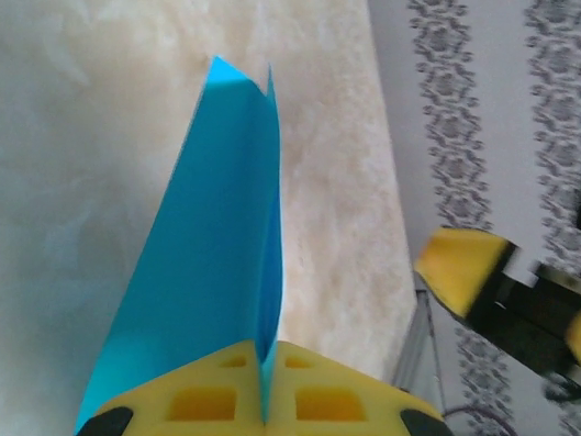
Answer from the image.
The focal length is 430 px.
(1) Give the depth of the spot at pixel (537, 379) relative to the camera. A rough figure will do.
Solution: 27 inches
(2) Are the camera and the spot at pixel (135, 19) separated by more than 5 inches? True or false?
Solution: true
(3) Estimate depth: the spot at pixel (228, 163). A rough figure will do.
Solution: 4 inches
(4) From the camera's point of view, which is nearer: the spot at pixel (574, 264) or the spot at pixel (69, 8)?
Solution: the spot at pixel (69, 8)
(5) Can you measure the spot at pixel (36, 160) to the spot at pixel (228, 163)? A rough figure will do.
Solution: 3 inches
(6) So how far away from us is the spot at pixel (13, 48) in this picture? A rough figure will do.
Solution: 5 inches
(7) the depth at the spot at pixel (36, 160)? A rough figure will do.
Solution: 5 inches
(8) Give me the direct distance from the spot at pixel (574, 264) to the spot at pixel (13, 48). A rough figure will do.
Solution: 27 inches
